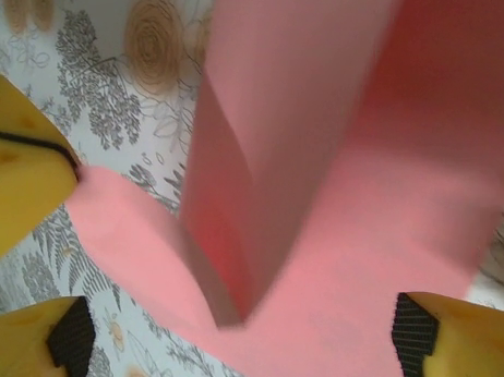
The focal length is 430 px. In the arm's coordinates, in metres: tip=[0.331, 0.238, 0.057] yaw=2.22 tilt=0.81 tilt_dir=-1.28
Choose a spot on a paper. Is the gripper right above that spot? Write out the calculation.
Paper: at (323, 109)
Spot straight below the gripper: (349, 252)
Offset right in the picture ~ -0.009 m
Offset up in the picture ~ 0.042 m
Picture right, in the arm's axes = (cos(yaw), sin(yaw)) = (cos(2.22), sin(2.22)) = (-0.605, 0.797)
Picture up, in the arm's axes = (-sin(yaw), cos(yaw)) = (-0.797, -0.605)
Move = offset right * picture right + offset up * picture up = -0.009 * (-0.605, 0.797) + 0.042 * (-0.797, -0.605) = (-0.028, -0.033) m
New position = tip + move = (0.331, 0.238) + (-0.028, -0.033) = (0.303, 0.205) m
Distance to move = sqrt((-0.028)**2 + (-0.033)**2) = 0.043 m
Lined up (within 0.02 m)? 0.043 >= 0.02, so no
